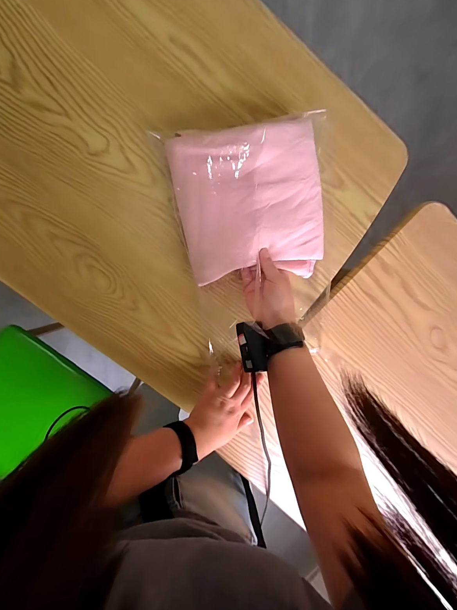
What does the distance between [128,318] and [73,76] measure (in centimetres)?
37.7

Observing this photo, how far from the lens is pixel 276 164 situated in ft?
1.314

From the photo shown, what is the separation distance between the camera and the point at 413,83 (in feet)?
4.043

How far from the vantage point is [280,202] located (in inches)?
16.36

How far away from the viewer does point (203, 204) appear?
0.408 m

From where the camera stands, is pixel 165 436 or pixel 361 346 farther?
pixel 361 346

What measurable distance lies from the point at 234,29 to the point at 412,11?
127.1cm

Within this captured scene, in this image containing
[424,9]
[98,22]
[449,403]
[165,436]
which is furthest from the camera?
[424,9]

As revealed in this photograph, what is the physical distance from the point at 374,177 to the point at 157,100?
37.5cm

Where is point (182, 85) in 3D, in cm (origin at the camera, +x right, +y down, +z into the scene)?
(-7.3, -34.1, 44.4)

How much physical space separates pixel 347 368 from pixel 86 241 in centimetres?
49.8

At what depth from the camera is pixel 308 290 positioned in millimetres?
507

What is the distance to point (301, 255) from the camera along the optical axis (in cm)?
44.3

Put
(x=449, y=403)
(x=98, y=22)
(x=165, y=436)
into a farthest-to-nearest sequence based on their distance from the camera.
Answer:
(x=449, y=403) → (x=98, y=22) → (x=165, y=436)

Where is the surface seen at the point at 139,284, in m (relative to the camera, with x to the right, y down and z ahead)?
(-0.150, -0.034, 0.470)

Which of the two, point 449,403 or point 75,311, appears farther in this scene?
point 449,403

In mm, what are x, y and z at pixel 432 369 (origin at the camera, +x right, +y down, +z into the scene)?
(379, 120, 542)

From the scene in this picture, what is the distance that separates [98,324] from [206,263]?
8.34 inches

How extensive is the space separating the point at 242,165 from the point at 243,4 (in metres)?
0.273

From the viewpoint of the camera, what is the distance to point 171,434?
365mm

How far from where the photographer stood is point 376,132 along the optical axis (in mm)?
481

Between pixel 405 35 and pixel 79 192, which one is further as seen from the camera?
pixel 405 35

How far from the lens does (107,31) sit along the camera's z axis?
423 millimetres
